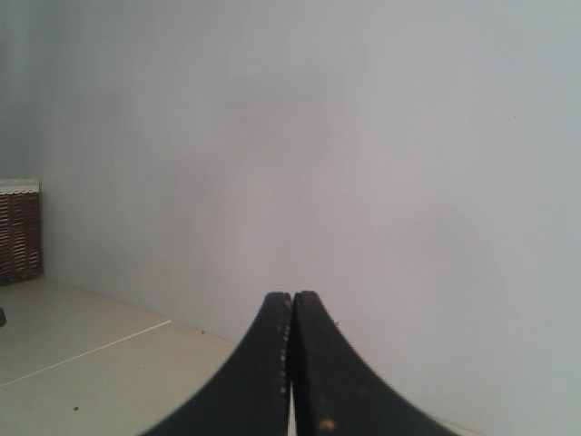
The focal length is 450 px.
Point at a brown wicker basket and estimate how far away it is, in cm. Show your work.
Pixel: (19, 227)
Edge pixels: (21, 178), (21, 281)
Size in the image = 281 - 178 = 103 px
Physical size ≈ 31.9 cm
Depth = focal length × physical size / size in the image = 450 × 31.9 / 103 = 139.4 cm
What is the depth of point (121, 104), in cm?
113.1
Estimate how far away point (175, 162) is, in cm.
105.8
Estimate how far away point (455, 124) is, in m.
0.706
